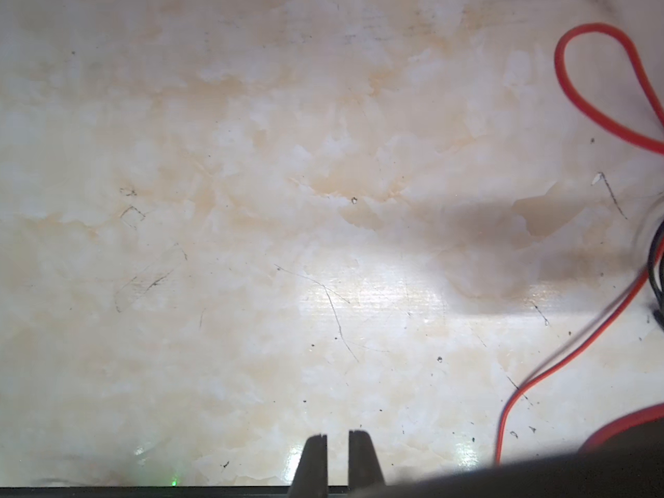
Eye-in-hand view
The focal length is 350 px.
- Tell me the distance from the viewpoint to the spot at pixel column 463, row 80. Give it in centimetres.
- 19.4 centimetres, roughly.
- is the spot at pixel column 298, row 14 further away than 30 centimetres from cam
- No.
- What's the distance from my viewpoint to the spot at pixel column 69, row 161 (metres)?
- Looks like 0.218 metres.
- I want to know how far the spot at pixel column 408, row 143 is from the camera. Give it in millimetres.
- Approximately 205 millimetres.
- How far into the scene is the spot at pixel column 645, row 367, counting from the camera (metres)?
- Depth: 0.245 metres.
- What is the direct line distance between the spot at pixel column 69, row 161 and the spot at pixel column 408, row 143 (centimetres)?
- Roughly 20.8 centimetres in a straight line.
